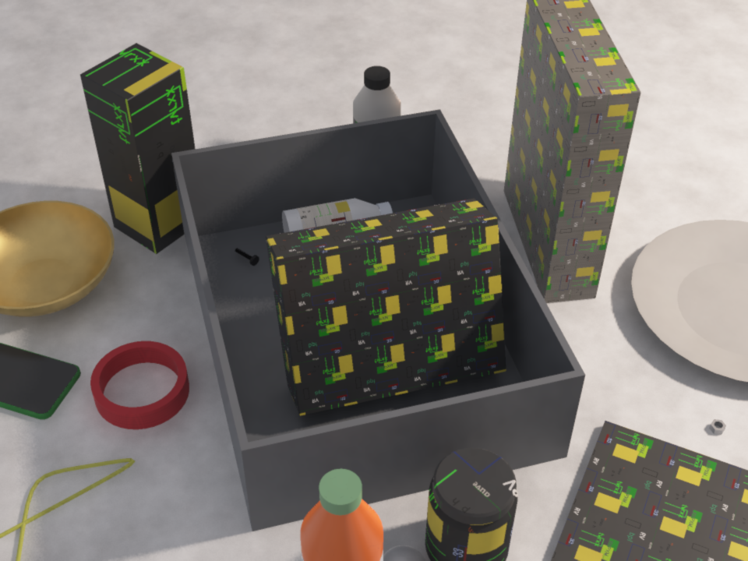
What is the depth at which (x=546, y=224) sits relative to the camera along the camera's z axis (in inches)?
43.35

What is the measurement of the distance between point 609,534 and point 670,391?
0.191 metres

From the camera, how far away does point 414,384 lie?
1019mm

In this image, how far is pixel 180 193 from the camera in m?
1.096

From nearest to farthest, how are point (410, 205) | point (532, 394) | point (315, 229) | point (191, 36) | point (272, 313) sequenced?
point (532, 394), point (315, 229), point (272, 313), point (410, 205), point (191, 36)

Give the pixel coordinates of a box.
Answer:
(568, 145)

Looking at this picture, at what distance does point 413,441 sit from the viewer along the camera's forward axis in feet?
3.000

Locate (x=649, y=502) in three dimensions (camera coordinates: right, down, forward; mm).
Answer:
(247, 199, 955)

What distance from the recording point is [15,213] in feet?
3.874

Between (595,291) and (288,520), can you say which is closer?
(288,520)

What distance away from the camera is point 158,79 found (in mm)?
1071

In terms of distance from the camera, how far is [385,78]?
1199 millimetres

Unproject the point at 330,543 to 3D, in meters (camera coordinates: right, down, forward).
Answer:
(-0.031, 0.187, 0.759)

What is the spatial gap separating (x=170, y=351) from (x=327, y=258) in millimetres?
215

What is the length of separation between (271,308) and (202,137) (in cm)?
31.9

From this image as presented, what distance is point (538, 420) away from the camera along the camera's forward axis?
945mm

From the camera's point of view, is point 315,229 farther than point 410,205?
No

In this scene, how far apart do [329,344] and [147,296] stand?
266 millimetres
